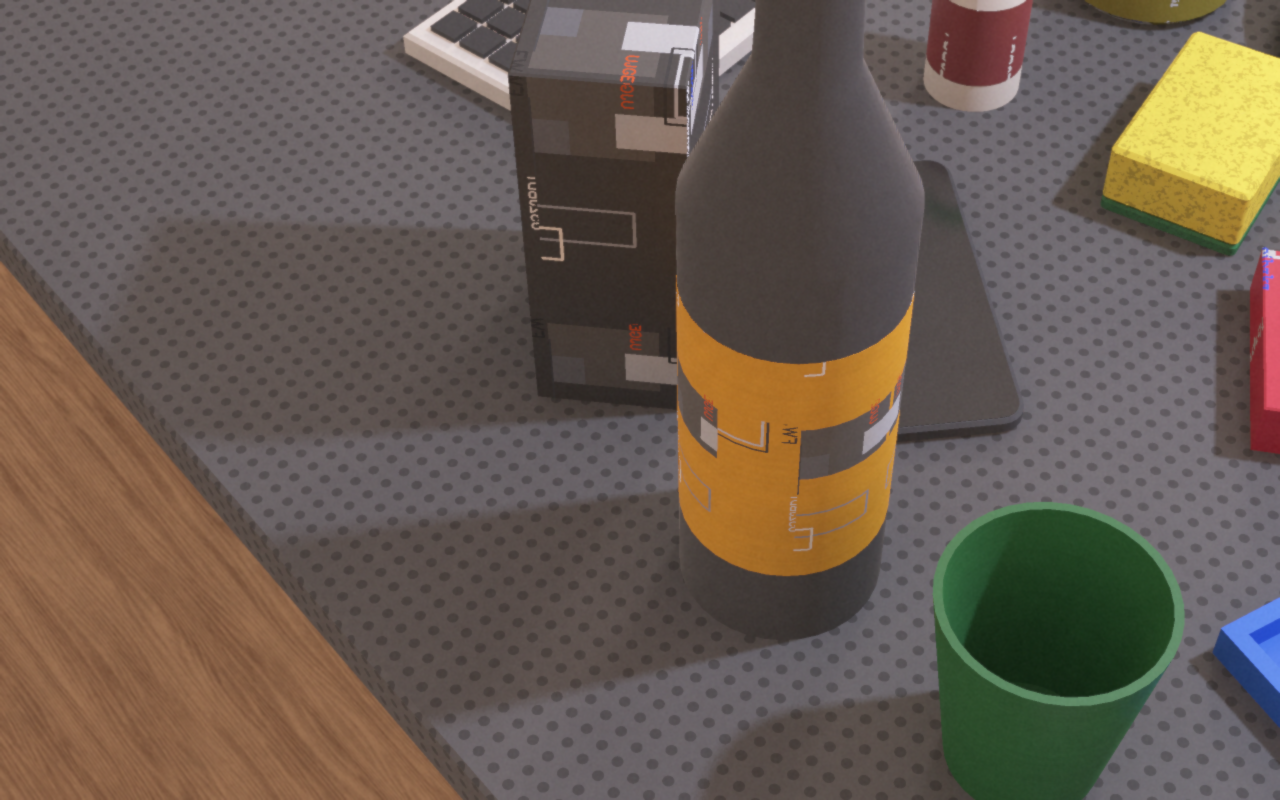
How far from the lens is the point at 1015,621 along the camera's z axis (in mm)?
657

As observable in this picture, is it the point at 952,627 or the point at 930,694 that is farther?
the point at 930,694

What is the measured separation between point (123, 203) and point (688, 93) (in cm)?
32.6

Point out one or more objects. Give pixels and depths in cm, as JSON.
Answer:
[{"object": "box", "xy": [608, 185], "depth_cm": 68.4}, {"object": "cup", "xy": [1047, 636], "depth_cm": 66.0}]

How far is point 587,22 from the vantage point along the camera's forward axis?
2.195 feet

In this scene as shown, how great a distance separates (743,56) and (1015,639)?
1.194ft

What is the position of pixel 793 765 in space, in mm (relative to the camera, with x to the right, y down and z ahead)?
(53, 127, 663)

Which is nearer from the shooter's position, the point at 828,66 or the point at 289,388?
the point at 828,66

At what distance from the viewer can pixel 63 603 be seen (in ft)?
6.152

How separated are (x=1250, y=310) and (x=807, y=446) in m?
0.278

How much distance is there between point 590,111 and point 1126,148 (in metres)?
0.276

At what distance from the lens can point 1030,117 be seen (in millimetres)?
886

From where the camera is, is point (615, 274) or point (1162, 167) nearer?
point (615, 274)

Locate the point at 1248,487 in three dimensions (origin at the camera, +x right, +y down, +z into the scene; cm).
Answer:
(23.6, 3.4, 73.9)

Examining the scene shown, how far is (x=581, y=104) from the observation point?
65.7 centimetres

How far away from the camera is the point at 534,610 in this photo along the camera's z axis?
0.708m

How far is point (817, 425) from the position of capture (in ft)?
1.991

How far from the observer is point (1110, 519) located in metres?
0.619
